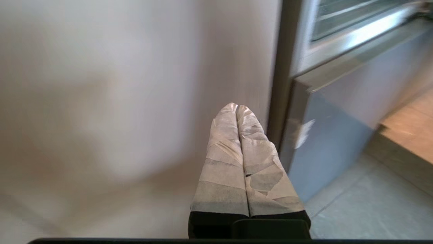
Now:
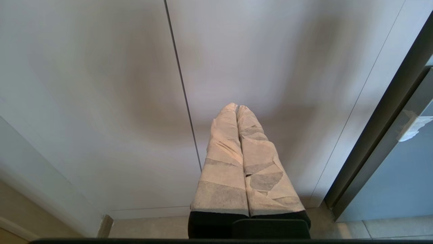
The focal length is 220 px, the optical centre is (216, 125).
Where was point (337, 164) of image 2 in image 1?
hidden
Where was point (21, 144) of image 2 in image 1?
out of view
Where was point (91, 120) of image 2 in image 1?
out of view
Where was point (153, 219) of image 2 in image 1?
out of view
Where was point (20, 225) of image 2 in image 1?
out of view
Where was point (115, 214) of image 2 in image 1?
out of view
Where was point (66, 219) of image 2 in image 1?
out of view
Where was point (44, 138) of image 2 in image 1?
out of view
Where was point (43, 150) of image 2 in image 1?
out of view
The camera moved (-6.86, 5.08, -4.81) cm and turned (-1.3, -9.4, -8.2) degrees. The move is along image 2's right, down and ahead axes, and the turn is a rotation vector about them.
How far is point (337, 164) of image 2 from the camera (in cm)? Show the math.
Match in image 1: hidden, so can't triangulate
Depth ~ 80.3 cm
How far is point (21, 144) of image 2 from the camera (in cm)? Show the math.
Match in image 1: out of view, so can't triangulate
Depth ~ 57.9 cm
